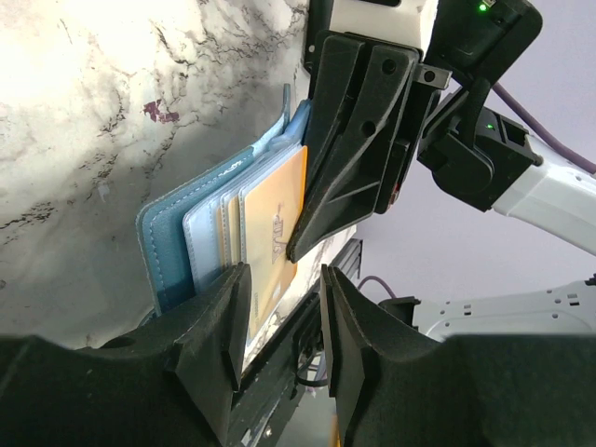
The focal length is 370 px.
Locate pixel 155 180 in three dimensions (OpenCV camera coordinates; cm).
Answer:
(-7.3, -2.4, 18.2)

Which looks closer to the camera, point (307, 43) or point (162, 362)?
point (162, 362)

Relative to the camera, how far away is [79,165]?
140 millimetres

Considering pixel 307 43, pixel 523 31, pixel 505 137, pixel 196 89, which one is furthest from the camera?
pixel 307 43

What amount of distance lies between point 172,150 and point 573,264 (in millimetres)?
761

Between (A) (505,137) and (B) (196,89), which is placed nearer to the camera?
(B) (196,89)

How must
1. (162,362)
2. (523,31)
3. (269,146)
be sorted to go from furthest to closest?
(523,31), (269,146), (162,362)

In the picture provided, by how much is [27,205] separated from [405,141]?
0.196 meters

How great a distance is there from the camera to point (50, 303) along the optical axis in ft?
0.447

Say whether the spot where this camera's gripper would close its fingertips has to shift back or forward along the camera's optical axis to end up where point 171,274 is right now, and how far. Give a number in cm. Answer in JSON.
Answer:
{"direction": "back", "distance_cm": 3.0}

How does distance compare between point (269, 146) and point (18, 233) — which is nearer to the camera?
point (18, 233)

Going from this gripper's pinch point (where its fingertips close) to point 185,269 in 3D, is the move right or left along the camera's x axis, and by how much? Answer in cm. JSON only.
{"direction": "left", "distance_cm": 3.3}

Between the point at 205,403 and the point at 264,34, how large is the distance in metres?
0.261

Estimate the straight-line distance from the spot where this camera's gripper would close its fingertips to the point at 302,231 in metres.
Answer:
0.047

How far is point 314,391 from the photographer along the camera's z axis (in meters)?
0.562

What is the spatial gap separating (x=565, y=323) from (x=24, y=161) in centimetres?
45.2

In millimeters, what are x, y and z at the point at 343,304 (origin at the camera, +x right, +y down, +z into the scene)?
(11, 21, 99)

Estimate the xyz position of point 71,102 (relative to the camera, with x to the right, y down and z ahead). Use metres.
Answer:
(-0.085, -0.046, 0.134)

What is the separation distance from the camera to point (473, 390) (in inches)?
1.20

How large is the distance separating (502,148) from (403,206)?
47.8cm

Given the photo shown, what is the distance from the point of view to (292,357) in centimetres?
43.7

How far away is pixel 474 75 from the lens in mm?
260

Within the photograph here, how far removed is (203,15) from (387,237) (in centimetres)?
64.3

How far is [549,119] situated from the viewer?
2.073 feet

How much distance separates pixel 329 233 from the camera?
220mm

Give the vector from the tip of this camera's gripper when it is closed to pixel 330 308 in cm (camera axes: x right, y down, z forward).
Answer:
(1.6, 0.7, -3.4)

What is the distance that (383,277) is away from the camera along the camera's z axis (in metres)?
0.809
